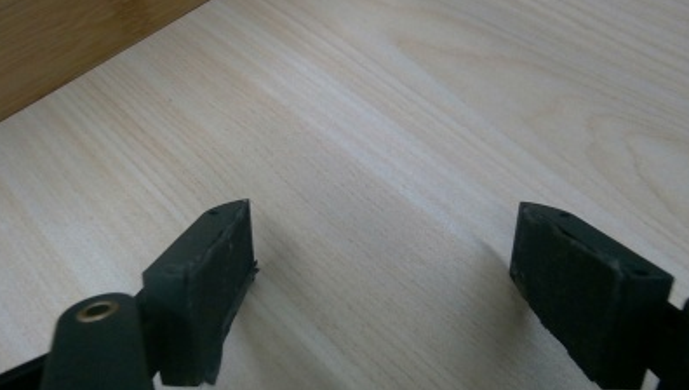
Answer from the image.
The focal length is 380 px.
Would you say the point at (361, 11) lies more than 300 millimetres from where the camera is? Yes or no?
no
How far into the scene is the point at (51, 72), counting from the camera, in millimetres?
133 millimetres
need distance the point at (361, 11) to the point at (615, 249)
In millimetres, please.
131 millimetres
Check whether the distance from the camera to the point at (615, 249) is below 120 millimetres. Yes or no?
yes
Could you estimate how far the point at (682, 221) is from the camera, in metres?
0.111 metres
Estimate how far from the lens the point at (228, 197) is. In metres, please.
0.117 metres
